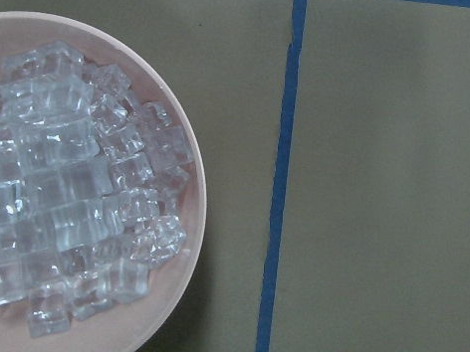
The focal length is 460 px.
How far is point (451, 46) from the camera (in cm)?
34.1
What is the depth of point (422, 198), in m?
0.340
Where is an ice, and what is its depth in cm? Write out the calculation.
Location: (47, 316)
Edge pixels: (44, 284), (49, 333)
Size in pixels = √((49 − 44)² + (333 − 284)²) = 49 px
Physical size ≈ 3.0 cm
Depth = focal length × physical size / size in pixels = 460 × 3.0 / 49 = 28.2 cm
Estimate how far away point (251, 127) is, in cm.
34.0
